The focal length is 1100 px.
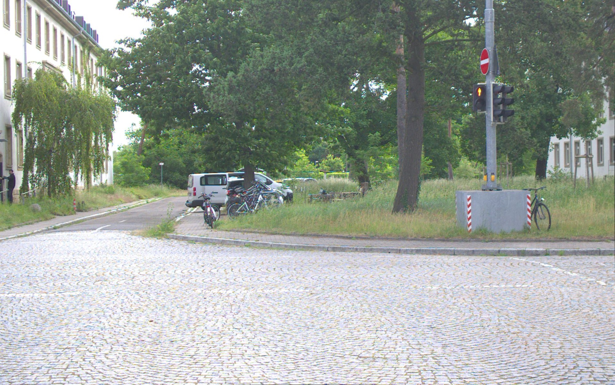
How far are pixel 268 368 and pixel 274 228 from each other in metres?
19.8

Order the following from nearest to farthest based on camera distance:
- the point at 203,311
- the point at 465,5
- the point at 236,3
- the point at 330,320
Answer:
the point at 330,320, the point at 203,311, the point at 465,5, the point at 236,3

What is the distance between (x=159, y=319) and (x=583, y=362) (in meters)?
4.68

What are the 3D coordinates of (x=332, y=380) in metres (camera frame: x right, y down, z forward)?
(0.20, 1.41, 8.13)

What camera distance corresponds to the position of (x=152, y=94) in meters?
44.5

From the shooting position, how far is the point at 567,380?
8037mm

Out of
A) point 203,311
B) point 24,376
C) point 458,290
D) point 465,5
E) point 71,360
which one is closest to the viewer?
point 24,376

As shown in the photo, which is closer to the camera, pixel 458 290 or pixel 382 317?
pixel 382 317

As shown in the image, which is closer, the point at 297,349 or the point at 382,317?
the point at 297,349

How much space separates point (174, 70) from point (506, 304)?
118ft

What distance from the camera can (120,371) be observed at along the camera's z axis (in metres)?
8.59

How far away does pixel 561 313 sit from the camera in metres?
12.0

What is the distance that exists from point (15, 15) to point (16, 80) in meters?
3.18

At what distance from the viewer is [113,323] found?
11422 mm

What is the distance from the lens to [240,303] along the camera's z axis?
1311 centimetres

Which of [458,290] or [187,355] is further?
[458,290]

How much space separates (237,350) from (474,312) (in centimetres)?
359

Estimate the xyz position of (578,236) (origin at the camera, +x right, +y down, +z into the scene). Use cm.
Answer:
(579, 101, 2332)

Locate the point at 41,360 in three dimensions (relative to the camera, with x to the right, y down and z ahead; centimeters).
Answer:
(-221, 143, 916)

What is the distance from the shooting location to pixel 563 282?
49.6 ft

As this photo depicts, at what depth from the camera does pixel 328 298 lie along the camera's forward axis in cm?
1372

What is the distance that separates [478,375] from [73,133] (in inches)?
1918

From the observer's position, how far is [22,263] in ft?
64.3
